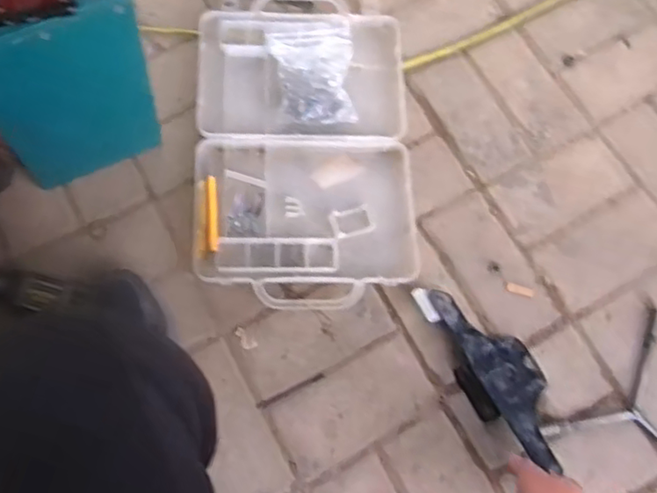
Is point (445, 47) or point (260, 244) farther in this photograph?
point (445, 47)

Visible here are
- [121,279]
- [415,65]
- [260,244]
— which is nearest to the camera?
[121,279]

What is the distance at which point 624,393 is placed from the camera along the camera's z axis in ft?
2.704

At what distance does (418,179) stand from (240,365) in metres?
0.353

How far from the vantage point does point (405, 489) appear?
2.529ft

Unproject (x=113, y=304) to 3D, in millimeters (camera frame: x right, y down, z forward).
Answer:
(-254, 68, 715)

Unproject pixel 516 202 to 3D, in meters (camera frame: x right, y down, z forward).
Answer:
(0.246, -0.062, 0.874)

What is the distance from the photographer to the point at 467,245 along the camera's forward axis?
0.860m

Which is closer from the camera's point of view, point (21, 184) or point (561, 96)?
point (21, 184)

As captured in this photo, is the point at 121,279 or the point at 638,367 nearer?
the point at 121,279

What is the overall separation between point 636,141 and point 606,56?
139 mm

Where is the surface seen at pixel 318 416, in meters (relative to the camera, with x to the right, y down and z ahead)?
(-0.017, 0.202, 0.772)

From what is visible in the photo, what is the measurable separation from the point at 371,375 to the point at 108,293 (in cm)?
33.3

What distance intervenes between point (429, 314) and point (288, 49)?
15.70 inches

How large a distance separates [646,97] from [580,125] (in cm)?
11.5

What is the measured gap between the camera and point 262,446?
0.755 metres

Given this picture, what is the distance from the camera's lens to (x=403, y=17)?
0.924 metres

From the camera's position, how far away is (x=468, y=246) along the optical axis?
86.0cm

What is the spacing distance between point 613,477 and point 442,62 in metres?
0.566

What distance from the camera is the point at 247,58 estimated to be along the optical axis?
83.5cm

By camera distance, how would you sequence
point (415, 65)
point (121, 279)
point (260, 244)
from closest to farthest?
1. point (121, 279)
2. point (260, 244)
3. point (415, 65)

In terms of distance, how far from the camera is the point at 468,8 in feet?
3.093

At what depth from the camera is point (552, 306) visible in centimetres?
84.5
